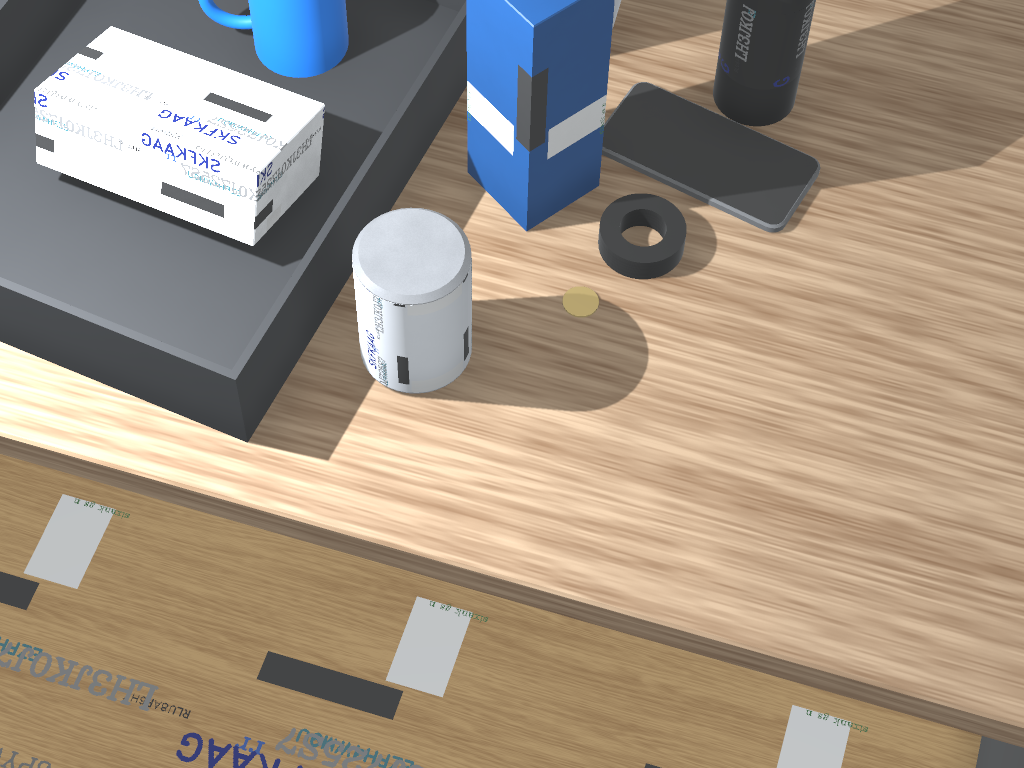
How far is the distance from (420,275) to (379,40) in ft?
1.02

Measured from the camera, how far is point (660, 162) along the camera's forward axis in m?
1.38

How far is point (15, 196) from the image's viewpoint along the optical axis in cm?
135.9

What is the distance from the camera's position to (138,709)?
1889 millimetres

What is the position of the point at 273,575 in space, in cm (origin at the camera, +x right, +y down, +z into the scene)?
(-24.0, 19.3, 196.8)

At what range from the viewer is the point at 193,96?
1.32 m

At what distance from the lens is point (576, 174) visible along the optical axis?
1.34 m

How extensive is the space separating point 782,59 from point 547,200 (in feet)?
0.62

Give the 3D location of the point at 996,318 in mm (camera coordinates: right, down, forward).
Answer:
(327, -44, 1320)

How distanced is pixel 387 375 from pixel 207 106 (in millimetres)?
224

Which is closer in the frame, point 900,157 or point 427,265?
point 427,265

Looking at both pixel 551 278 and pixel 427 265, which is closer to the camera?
pixel 427 265

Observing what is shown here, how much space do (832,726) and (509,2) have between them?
95.1 cm

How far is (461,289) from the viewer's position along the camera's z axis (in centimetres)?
120.6

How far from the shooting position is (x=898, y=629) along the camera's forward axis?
3.918 feet

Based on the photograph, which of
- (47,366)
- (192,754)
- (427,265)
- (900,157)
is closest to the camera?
(427,265)

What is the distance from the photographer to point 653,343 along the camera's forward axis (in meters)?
1.30

